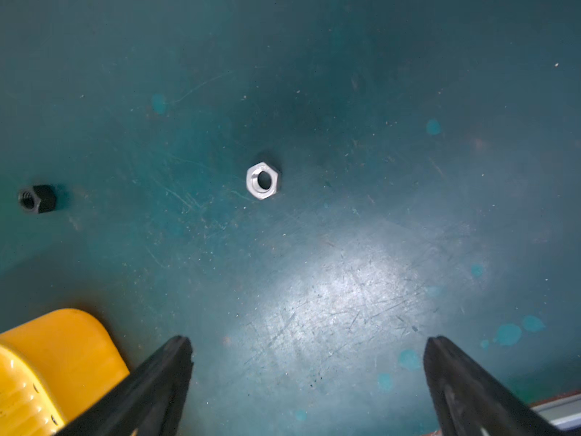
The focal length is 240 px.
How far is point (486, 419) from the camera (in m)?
0.07
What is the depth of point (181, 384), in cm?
8.9
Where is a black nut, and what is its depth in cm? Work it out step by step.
Location: (37, 198)
Edges: (35, 185), (39, 213)
Size in pixels = √((39 − 35)² + (213 − 185)²) = 28 px
True size ≈ 2.4 cm
Depth = focal length × true size / size in pixels = 240 × 2.4 / 28 = 20.6 cm
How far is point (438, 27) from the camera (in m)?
0.16
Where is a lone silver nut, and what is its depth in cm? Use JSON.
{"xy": [264, 180], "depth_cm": 19.3}
